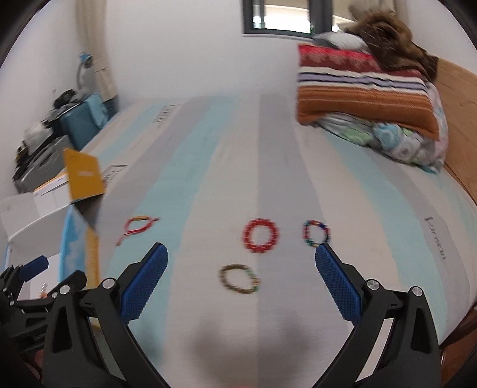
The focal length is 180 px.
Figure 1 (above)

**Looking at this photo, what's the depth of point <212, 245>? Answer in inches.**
13.1

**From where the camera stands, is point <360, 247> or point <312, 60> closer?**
point <360, 247>

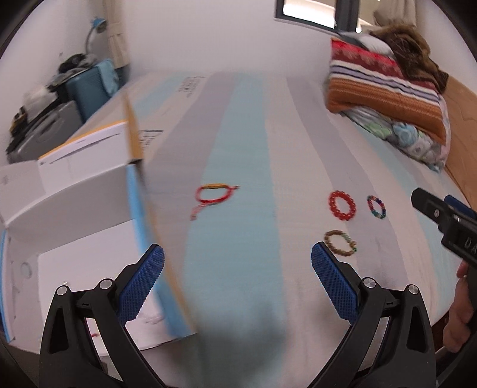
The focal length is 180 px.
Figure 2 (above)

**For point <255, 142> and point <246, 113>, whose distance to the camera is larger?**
point <246, 113>

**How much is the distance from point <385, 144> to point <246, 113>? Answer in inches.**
25.6

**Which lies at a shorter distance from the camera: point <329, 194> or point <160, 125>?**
point <329, 194>

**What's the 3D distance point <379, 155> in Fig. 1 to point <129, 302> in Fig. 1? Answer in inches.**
32.9

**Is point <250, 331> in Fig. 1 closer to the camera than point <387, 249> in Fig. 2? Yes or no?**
yes

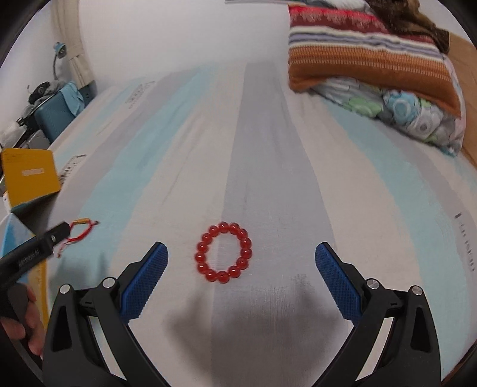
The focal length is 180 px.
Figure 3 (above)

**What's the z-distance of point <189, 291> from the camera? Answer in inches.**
7.1

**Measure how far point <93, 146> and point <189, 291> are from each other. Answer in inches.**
22.5

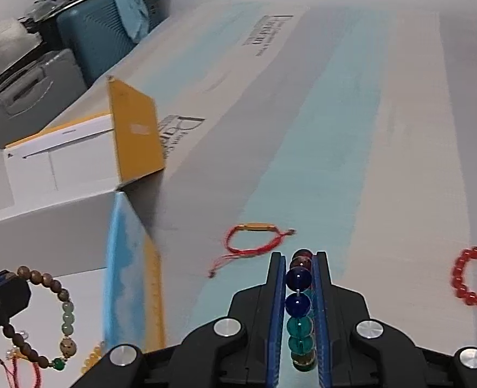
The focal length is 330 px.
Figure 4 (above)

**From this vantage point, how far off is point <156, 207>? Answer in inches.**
19.3

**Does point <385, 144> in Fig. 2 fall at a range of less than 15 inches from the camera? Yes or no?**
no

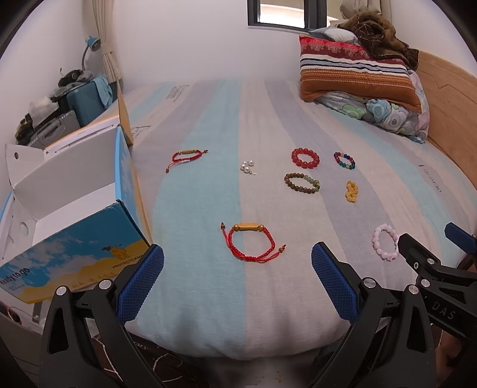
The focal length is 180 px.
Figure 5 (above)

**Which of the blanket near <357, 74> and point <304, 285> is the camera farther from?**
blanket near <357, 74>

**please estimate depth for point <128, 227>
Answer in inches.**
6.7

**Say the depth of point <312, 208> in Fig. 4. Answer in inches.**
16.9

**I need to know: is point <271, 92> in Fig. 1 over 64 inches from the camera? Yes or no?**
no

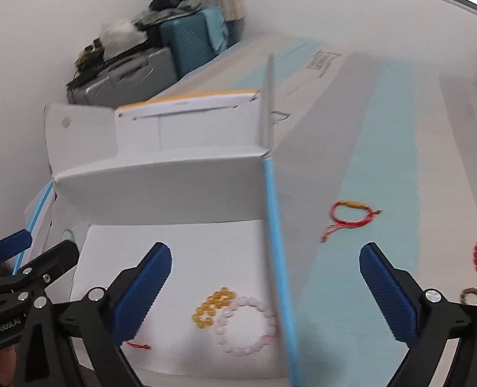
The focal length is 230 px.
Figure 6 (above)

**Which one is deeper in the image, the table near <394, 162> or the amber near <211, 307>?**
table

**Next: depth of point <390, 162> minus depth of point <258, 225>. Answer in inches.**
2.5

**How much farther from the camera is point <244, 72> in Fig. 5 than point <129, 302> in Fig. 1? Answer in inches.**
38.9

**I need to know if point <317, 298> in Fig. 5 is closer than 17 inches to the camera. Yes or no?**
yes

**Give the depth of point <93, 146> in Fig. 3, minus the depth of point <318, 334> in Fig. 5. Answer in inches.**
11.2

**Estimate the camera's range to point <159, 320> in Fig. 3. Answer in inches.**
6.0

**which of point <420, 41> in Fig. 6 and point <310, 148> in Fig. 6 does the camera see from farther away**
point <420, 41> in Fig. 6

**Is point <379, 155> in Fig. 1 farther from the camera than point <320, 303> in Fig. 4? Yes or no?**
yes

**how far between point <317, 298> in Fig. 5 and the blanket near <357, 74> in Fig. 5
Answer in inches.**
36.7

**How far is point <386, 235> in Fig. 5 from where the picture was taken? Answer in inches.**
9.5

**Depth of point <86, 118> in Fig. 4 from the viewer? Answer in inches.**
21.8

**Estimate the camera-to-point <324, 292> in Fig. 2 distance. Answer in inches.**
9.2

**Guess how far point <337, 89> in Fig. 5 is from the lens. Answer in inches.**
27.4

